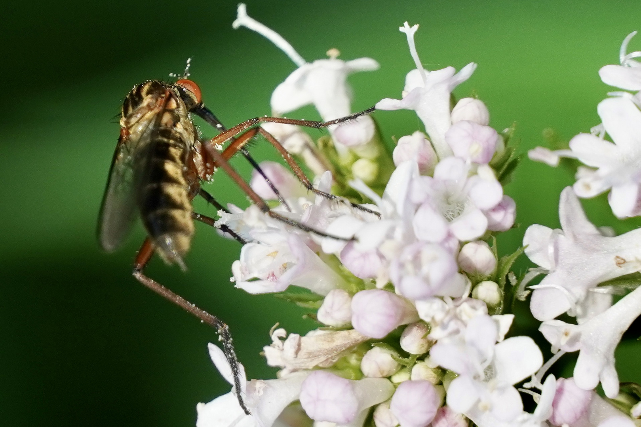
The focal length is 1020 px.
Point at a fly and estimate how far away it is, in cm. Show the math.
Location: (177, 180)
Opposite edges: (179, 80), (246, 411)
Size in pixels = √((246 - 179)² + (411 - 80)²) = 338 px
Physical size ≈ 1.6 cm
Depth = focal length · physical size / size in pixels = 1020 · 1.6 / 338 = 4.8 cm
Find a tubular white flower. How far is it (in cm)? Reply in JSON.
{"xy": [317, 85], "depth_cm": 5.2}
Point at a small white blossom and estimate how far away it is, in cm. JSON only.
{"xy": [428, 95], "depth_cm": 4.7}
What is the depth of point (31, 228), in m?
0.07
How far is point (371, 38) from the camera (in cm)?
6.8
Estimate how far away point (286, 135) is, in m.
0.05
